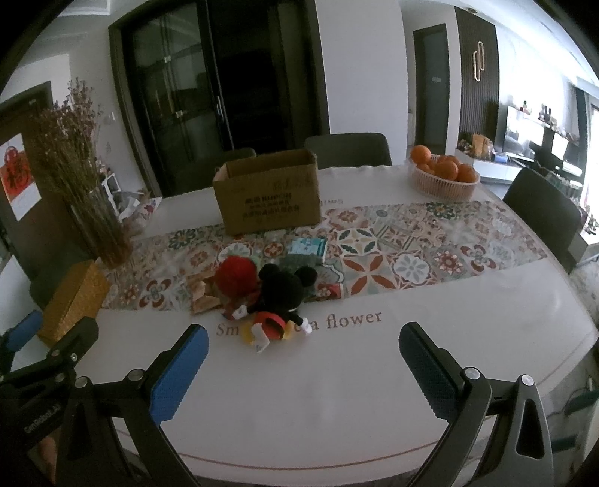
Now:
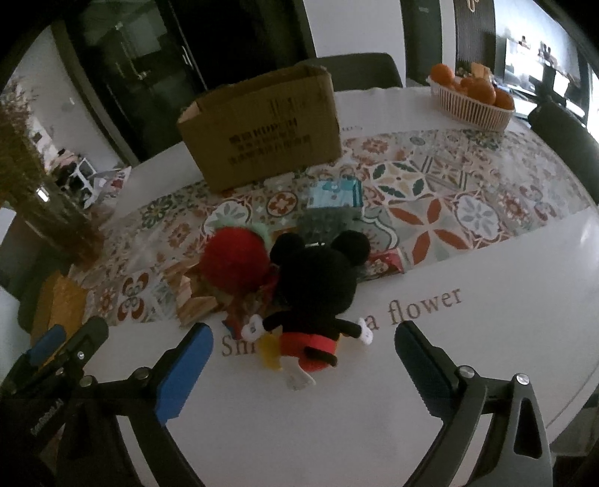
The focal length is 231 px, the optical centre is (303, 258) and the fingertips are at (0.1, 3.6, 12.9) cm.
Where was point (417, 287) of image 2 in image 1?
[350, 308]
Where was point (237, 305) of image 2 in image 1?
[232, 304]
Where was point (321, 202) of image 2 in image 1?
[297, 251]
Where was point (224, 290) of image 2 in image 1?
[226, 294]
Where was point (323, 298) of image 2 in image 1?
[282, 297]
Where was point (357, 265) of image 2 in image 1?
[308, 286]
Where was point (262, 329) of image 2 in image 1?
[246, 312]
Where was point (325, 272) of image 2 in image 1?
[288, 286]
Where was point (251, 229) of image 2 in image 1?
[250, 259]
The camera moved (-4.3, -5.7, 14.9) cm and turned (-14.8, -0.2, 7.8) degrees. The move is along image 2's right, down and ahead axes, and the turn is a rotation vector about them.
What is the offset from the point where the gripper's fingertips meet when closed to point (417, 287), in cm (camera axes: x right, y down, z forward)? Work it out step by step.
In image 1: (350, 308)
Lens distortion: too large to triangulate
Estimated depth ≈ 23.0 cm
Right of the camera ≈ 12.5 cm
Down from the camera ≈ 3.3 cm
From the fingertips = (right, down, depth) - fingertips = (12.5, 3.3, 23.0) - (0.1, 3.6, 12.9) = (12.4, -0.3, 10.1) cm
Is that point where the fingertips would close? no
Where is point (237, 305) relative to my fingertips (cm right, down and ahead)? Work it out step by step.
In image 1: (232, 304)
Lens distortion: small
With the camera's turn undone = (232, 304) rotated by (14.8, 0.2, -7.8) degrees = (237, 253)
Disparity in y = 253 - 305 = -52 px
Pixels from centre = 253 - 258 = -5 px
Depth = (focal length * move down - pixels from centre * move ahead) / disparity = (231 * (-5.7) - (-5) * 14.9) / (-52) = (-1316.7 - (-74.5)) / (-52) = -1242.2 / (-52) = 23.9 cm
Right of the camera ≈ -7.2 cm
Down from the camera ≈ 5.1 cm
From the fingertips = (right, down, depth) - fingertips = (-7.2, 5.1, 23.9) - (0.1, 3.6, 12.9) = (-7.3, 1.5, 11.0) cm
Is that point where the fingertips would close? no
